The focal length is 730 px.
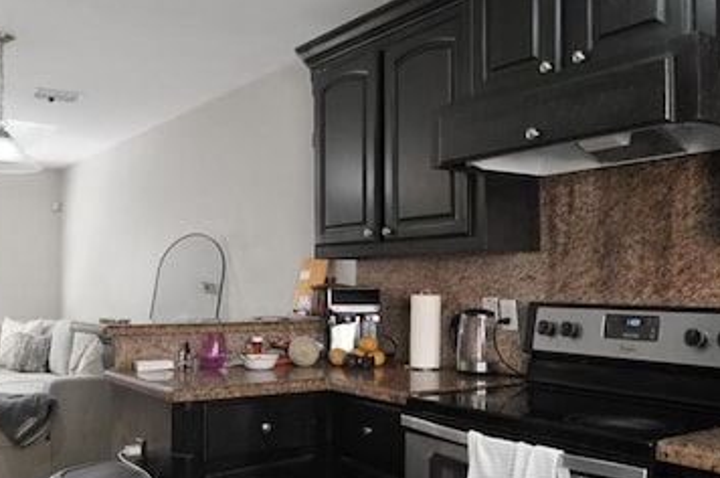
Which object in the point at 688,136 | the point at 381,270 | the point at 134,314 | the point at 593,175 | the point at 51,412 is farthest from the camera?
the point at 134,314

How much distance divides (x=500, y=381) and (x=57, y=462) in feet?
9.83

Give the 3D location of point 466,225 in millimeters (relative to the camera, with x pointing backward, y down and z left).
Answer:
(-2777, -46, -383)

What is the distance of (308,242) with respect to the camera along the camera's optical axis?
159 inches

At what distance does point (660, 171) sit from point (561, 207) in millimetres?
394

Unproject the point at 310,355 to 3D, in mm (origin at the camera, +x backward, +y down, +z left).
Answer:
(-3123, 503, 219)

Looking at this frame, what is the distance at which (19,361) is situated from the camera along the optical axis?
239 inches

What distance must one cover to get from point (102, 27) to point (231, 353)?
1765 mm

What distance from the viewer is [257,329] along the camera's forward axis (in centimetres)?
319

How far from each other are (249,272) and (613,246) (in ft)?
8.07

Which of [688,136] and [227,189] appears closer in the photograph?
[688,136]

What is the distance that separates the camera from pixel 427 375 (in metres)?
2.86

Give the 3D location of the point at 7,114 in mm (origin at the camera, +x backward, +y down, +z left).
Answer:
(-5257, -950, 2682)

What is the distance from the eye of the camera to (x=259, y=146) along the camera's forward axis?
14.7 feet

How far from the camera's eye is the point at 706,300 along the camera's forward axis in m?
2.36

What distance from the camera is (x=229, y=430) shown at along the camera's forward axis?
2.48 meters

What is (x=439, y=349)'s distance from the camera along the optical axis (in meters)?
3.14

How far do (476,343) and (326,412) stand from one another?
649 millimetres

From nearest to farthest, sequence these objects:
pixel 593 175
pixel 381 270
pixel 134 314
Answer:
1. pixel 593 175
2. pixel 381 270
3. pixel 134 314

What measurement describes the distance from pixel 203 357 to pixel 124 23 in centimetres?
171

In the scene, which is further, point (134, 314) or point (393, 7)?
point (134, 314)

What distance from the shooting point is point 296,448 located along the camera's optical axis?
265cm

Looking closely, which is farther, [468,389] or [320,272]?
[320,272]
